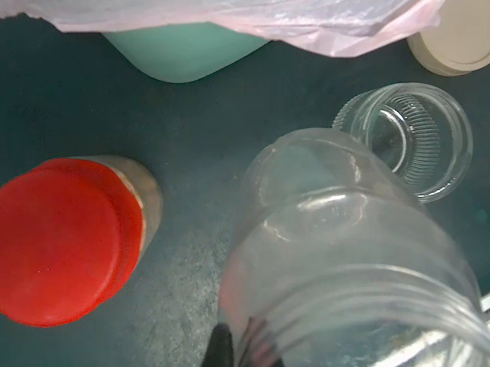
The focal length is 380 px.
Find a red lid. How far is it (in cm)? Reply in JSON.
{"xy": [56, 247], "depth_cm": 16.7}
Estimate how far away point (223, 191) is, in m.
0.31
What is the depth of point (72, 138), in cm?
29.6
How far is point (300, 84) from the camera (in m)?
0.32
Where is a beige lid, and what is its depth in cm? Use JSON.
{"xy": [455, 48], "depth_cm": 31.1}
